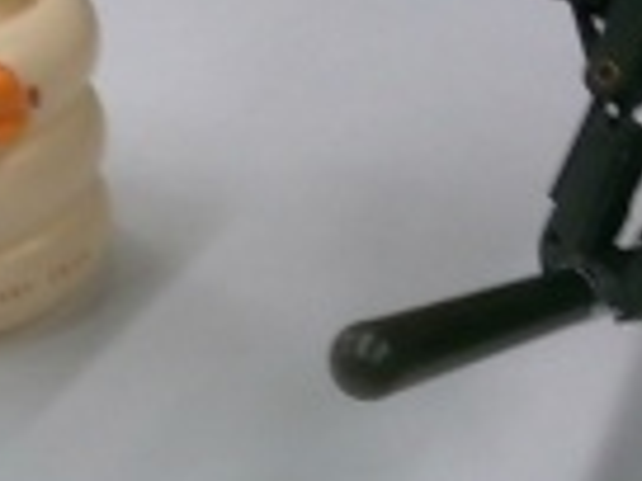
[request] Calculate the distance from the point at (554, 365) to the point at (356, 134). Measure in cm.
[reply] Close to 14.9 centimetres.
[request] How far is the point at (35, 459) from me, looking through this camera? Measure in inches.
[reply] The depth is 11.0 inches.
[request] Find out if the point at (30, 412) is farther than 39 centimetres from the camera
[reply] no
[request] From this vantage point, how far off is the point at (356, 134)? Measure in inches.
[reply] It's roughly 17.1 inches from the lens.
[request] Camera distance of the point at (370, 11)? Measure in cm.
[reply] I'd estimate 53.4 centimetres.
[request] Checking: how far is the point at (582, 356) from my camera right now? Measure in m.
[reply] Estimated at 0.329 metres.
